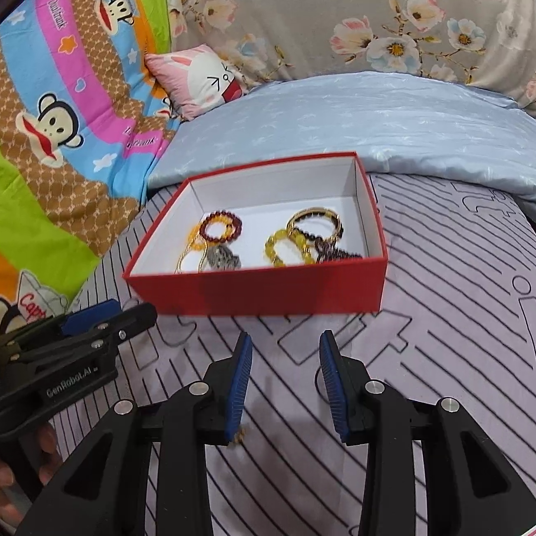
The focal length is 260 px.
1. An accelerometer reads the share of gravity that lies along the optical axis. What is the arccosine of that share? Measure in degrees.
44 degrees
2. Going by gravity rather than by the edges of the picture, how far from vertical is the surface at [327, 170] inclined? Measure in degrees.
5 degrees
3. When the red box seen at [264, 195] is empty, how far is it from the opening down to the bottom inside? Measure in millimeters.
62 millimeters
